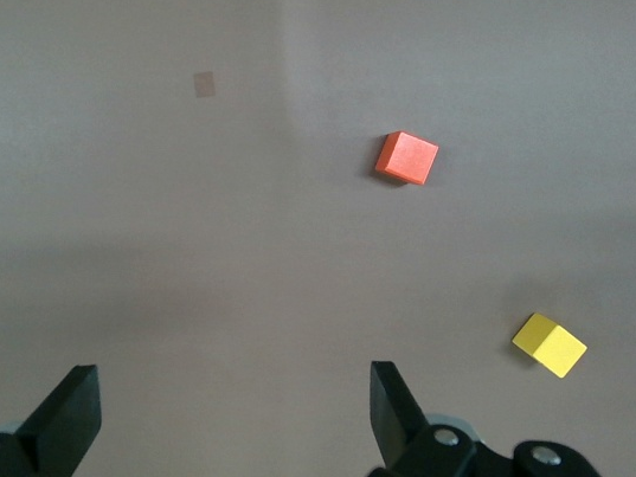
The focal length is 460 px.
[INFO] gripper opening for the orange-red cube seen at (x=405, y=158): 6.7 centimeters
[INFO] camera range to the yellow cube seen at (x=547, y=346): 55.5 centimeters
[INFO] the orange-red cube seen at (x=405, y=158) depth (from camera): 52.6 centimeters
